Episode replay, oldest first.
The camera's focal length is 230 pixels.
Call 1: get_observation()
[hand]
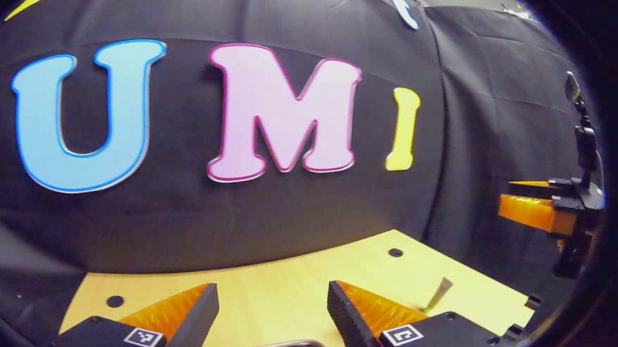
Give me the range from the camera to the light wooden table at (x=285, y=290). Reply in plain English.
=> About 47.6 centimeters from the camera.
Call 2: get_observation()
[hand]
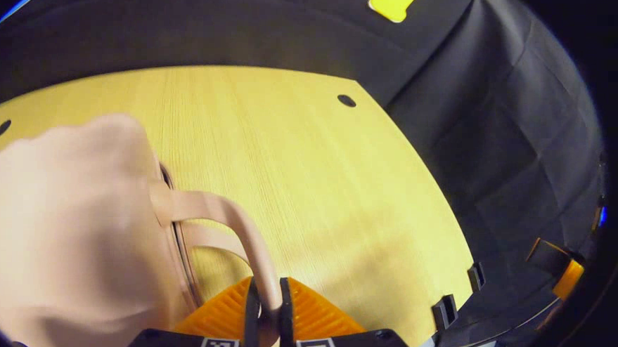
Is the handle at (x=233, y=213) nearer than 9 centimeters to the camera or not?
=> No.
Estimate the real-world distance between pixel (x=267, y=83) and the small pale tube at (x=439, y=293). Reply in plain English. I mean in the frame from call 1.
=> About 64.9 centimeters apart.
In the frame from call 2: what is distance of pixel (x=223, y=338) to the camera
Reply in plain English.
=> It's 6.2 centimeters away.
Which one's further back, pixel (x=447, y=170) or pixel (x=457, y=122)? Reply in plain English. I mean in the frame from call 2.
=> It would be pixel (x=447, y=170).
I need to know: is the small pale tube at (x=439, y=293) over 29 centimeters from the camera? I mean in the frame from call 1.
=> Yes.
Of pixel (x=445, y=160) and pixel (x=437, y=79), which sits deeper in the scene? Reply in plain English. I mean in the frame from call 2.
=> Pixel (x=445, y=160), by depth.
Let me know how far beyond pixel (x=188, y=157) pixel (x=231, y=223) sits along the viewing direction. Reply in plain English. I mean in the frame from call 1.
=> I'd say 8.7 centimeters.
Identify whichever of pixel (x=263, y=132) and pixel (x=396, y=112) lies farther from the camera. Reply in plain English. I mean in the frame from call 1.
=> It would be pixel (x=396, y=112).
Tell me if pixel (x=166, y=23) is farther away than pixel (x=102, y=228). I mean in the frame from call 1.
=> No.
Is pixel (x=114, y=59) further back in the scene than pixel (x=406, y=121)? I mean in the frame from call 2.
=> No.
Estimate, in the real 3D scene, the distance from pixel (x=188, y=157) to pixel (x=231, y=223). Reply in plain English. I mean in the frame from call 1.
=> That's roughly 19.1 centimeters.
